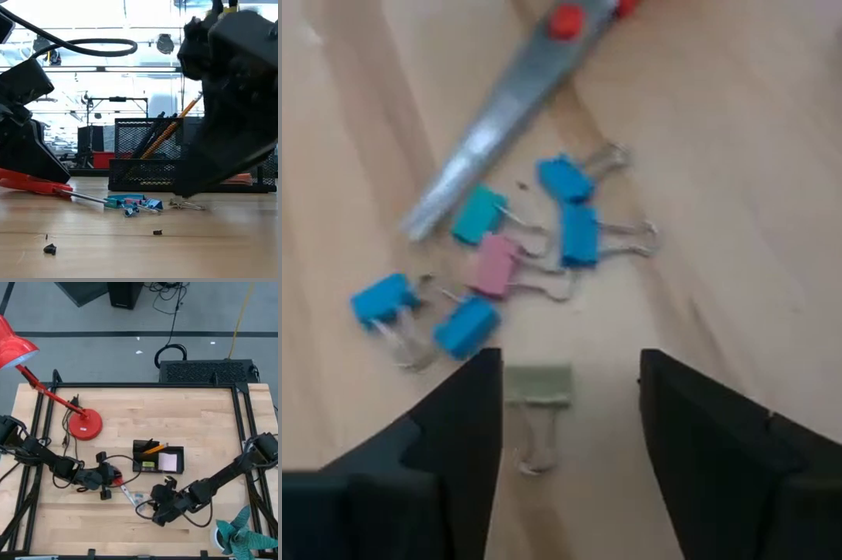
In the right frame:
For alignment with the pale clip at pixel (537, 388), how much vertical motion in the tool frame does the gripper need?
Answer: down by 0.9 cm
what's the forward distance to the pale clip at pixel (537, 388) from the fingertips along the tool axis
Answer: 0.7 cm
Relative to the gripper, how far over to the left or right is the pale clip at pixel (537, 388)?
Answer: left by 0.6 cm
